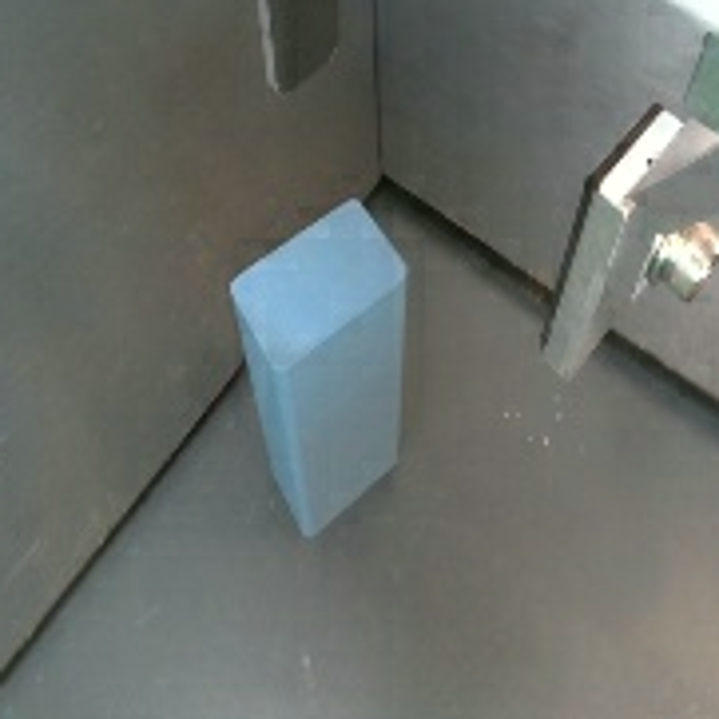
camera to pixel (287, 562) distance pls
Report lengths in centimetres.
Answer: It's roughly 26.5 centimetres from the lens.
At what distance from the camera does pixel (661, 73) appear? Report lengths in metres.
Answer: Roughly 0.277 metres from the viewpoint.
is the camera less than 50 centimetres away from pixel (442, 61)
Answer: Yes.
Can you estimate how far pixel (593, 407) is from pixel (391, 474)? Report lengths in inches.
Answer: About 3.9 inches.
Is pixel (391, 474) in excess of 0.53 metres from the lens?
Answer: No.
